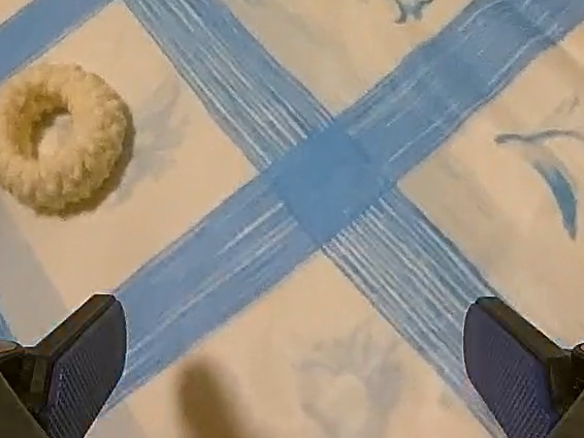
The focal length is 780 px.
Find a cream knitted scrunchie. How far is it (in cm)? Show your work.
Pixel: (76, 174)
Opposite edges: (12, 195), (99, 77)
Apparent span = √((99 − 12)² + (195 − 77)²) = 147 px
True span ≈ 4.4 cm
Depth = focal length × true span / apparent span = 780 × 4.4 / 147 = 23.3 cm
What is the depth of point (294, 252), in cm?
20.1
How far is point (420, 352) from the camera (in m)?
0.18
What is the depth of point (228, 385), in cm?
18.6
